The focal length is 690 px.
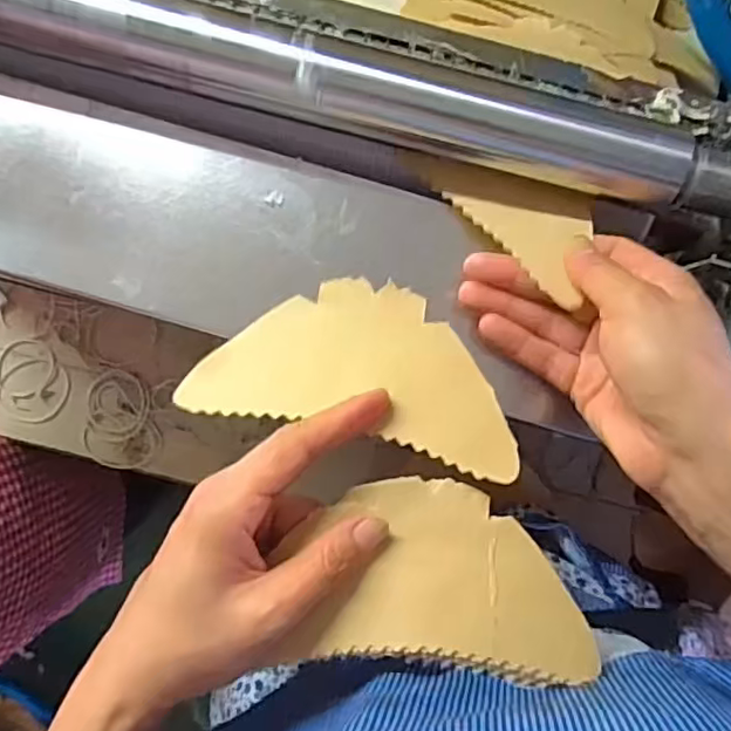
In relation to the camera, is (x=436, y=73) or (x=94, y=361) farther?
(x=94, y=361)

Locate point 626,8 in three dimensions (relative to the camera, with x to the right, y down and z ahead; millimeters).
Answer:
(194, -265, 519)

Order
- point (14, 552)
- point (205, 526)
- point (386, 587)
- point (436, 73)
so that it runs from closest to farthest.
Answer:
1. point (205, 526)
2. point (386, 587)
3. point (436, 73)
4. point (14, 552)

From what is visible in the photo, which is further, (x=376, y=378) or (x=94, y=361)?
(x=94, y=361)

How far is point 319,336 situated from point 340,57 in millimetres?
130

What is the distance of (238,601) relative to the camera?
0.266 m

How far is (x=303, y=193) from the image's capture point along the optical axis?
14.04 inches

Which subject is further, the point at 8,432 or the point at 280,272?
the point at 8,432

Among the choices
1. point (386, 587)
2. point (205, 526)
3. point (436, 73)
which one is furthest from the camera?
point (436, 73)

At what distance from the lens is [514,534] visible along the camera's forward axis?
1.002 feet

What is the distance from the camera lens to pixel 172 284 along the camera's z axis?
1.164ft

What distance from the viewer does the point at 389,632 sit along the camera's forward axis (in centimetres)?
29.2

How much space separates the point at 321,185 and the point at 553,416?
17.5 centimetres

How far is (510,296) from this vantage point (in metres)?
0.336

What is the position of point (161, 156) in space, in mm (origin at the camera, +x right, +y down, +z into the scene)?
(-106, -108, 359)

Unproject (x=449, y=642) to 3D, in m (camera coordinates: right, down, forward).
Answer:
(0.036, 0.118, 0.291)

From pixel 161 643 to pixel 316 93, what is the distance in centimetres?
24.7

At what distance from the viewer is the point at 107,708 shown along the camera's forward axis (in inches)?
10.40

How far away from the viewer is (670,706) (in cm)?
28.9

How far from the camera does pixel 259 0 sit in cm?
40.1

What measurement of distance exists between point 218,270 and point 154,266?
0.109 ft

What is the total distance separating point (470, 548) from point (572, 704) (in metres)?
0.077

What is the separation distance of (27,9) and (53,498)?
0.388 metres
